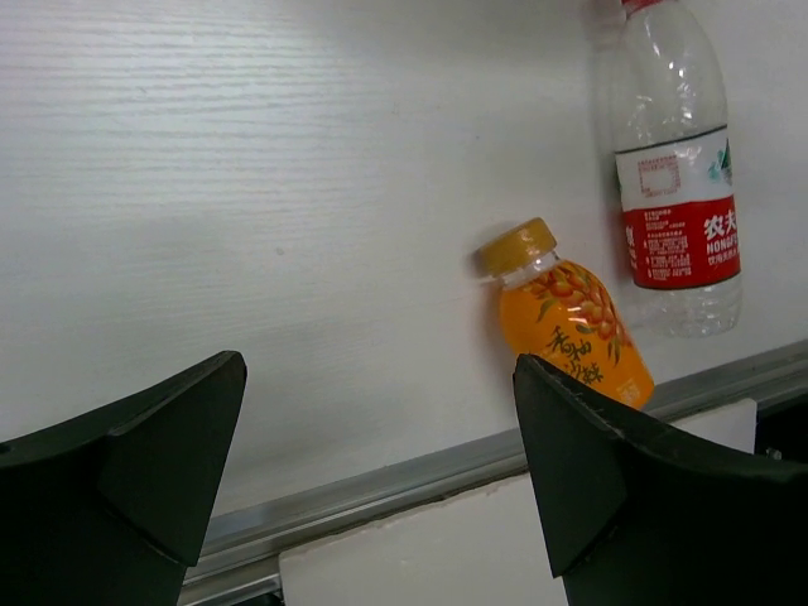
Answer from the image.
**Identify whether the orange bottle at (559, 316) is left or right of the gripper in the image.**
Right.

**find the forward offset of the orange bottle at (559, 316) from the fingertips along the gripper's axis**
Approx. 7.8 cm.

